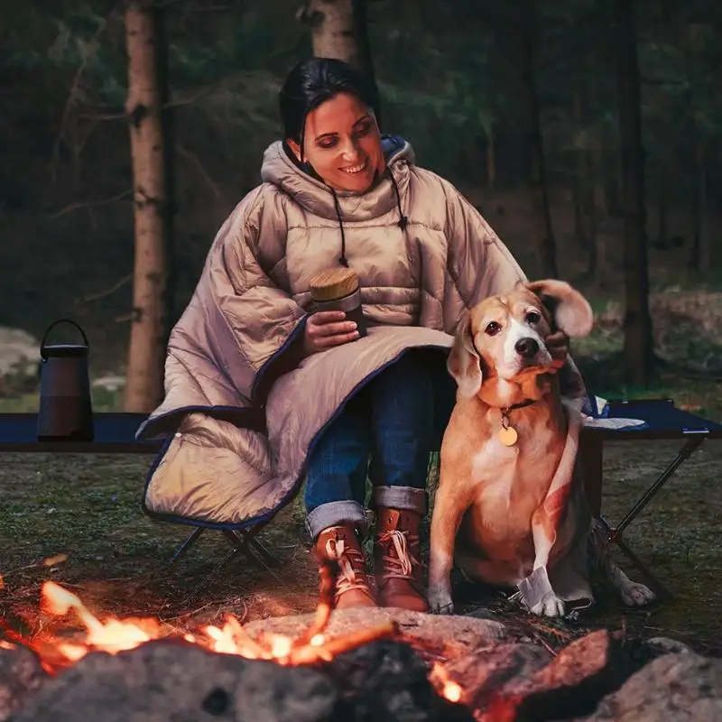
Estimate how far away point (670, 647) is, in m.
3.029
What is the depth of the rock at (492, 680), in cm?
285.0
